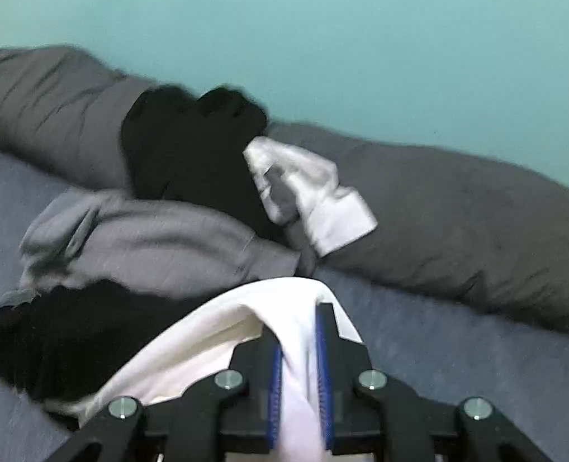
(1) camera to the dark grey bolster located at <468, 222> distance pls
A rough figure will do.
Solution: 0.55 m.
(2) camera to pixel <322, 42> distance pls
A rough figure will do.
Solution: 0.70 m.
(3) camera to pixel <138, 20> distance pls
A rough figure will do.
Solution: 0.75 m.
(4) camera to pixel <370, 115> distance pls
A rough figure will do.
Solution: 0.76 m.
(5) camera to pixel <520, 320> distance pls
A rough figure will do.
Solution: 0.54 m.
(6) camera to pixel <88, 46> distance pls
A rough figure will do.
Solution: 0.81 m.
